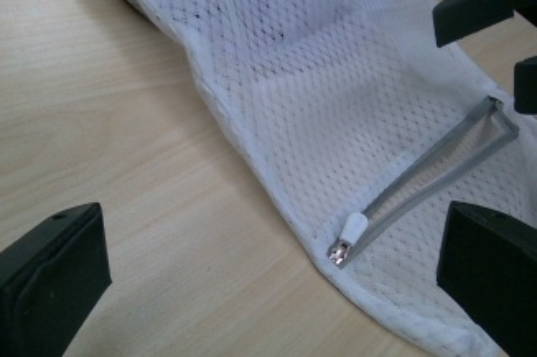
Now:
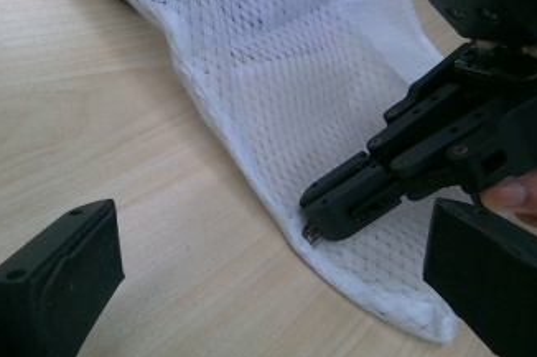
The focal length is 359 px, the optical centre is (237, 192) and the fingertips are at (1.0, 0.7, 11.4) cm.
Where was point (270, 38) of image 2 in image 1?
[293, 51]
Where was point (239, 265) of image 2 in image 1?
[262, 286]
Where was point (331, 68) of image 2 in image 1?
[356, 79]
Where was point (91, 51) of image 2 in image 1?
[114, 70]
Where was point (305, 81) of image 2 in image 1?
[329, 94]
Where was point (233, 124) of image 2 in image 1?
[256, 141]
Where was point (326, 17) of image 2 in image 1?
[350, 26]
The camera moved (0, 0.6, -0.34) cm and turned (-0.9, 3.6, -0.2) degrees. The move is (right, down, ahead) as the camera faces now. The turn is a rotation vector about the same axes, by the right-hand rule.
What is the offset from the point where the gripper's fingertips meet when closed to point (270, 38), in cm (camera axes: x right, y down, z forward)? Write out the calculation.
Same point in image 1: (293, 51)
Lens distortion: small
Without the rotation = (293, 51) rotated by (0.9, -3.6, 0.2) degrees = (271, 46)
Disparity in y = 46 - 38 = 8 px, too small to triangulate
Depth ≈ 23.2 cm
Right of the camera = (x - centre x) * depth / focal length = (270 - 237) * 23.2 / 359 = 2.1 cm
Down from the camera = (y - centre y) * depth / focal length = (38 - 192) * 23.2 / 359 = -10.0 cm
Offset = (right, down, depth) - fingertips = (2.1, -10.0, 23.2) - (1.0, 0.7, 11.4) = (1.1, -10.7, 11.8) cm
Would the fingertips close on that exact spot? no
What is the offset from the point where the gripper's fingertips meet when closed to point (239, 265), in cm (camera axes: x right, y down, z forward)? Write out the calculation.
Same point in image 1: (262, 286)
Lens distortion: small
Without the rotation = (262, 286) rotated by (0.9, -3.6, 0.2) degrees = (239, 280)
Disparity in y = 280 - 265 = 15 px
Pixels from centre = 280 - 192 = 88 px
Depth = (focal length * move down - pixels from centre * move ahead) / disparity = (359 * 0.6 - 88 * (-0.34)) / 15 = (215.4 - (-29.92)) / 15 = 245.32 / 15 = 16.4 cm
Right of the camera = (x - centre x) * depth / focal length = (239 - 237) * 16.4 / 359 = 0.1 cm
Down from the camera = (y - centre y) * depth / focal length = (265 - 192) * 16.4 / 359 = 3.3 cm
Offset = (right, down, depth) - fingertips = (0.1, 3.3, 16.4) - (1.0, 0.7, 11.4) = (-0.9, 2.6, 5.0) cm
Would the fingertips close on that exact spot? no
